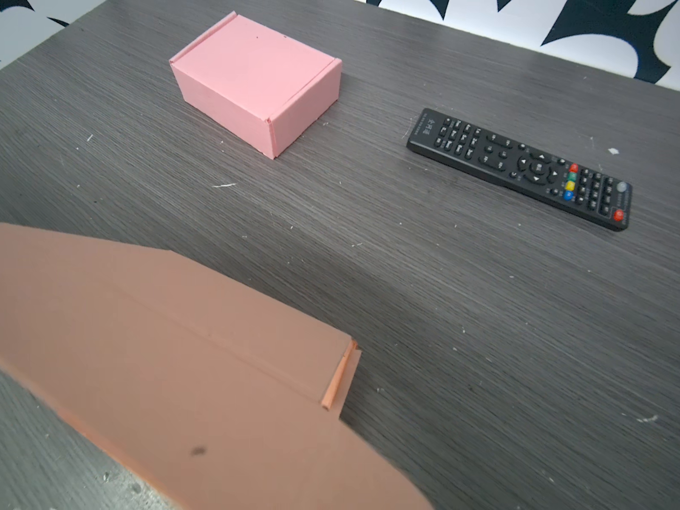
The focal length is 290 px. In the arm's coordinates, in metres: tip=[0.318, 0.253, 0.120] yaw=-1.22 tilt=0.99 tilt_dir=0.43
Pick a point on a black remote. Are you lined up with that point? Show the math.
Black remote: at (523, 170)
Spot straight below the gripper: (316, 425)
Gap right in the picture ≈ 0.181 m
Gap up in the picture ≈ 0.170 m
Picture right, in the arm's axes = (cos(yaw), sin(yaw)) = (cos(-1.22), sin(-1.22)) = (0.344, -0.939)
Picture up, in the arm's axes = (-sin(yaw), cos(yaw)) = (0.939, 0.344)
Move = gap right × picture right + gap up × picture up = 0.181 × (0.344, -0.939) + 0.170 × (0.939, 0.344) = (0.222, -0.111) m
New position = tip + move = (0.318, 0.253) + (0.222, -0.111) = (0.540, 0.142) m
Distance to move = √(0.222² + (-0.111)²) = 0.248 m
Lined up (within 0.02 m)? 0.248 ≥ 0.02, so no
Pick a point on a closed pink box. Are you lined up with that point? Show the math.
Closed pink box: at (257, 84)
Spot straight below the gripper: (316, 425)
Gap right in the picture ≈ -0.042 m
Gap up in the picture ≈ 0.271 m
Picture right, in the arm's axes = (cos(yaw), sin(yaw)) = (cos(-1.22), sin(-1.22)) = (0.344, -0.939)
Picture up, in the arm's axes = (-sin(yaw), cos(yaw)) = (0.939, 0.344)
Move = gap right × picture right + gap up × picture up = -0.042 × (0.344, -0.939) + 0.271 × (0.939, 0.344) = (0.240, 0.133) m
New position = tip + move = (0.318, 0.253) + (0.240, 0.133) = (0.558, 0.386) m
Distance to move = √(0.240² + 0.133²) = 0.274 m
Lined up (within 0.02 m)? 0.274 ≥ 0.02, so no
